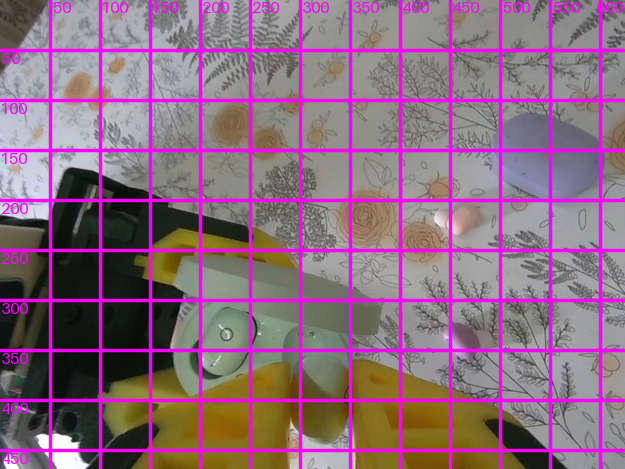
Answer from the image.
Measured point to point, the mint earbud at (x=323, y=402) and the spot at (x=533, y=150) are 7.8 inches apart.
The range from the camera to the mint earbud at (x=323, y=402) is 3.4 inches.
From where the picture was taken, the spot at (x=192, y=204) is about 12.8 inches away.
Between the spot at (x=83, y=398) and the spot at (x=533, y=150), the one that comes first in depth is the spot at (x=83, y=398).
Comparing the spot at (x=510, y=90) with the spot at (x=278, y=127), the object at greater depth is the spot at (x=278, y=127).
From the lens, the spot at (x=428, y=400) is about 2.8 inches away.
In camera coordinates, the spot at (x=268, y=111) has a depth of 12.6 inches.
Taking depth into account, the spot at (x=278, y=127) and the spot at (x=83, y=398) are 9.4 inches apart.
